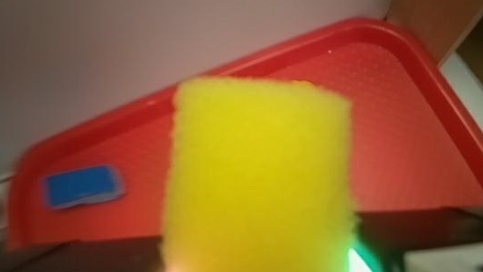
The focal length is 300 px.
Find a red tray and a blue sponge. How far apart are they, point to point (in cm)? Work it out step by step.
Red tray: at (404, 133), depth ≈ 24.9 cm
Blue sponge: at (81, 186), depth ≈ 25.1 cm
Gap across the image ≈ 28.0 cm
Depth gap = 25.1 − 24.9 = 0.2 cm
Total distance = √(gap across the image² + depth gap²) = √(28.0² + 0.2²) = 28.0 cm
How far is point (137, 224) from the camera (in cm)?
24.6
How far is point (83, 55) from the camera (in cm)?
21.1
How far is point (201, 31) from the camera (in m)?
0.231
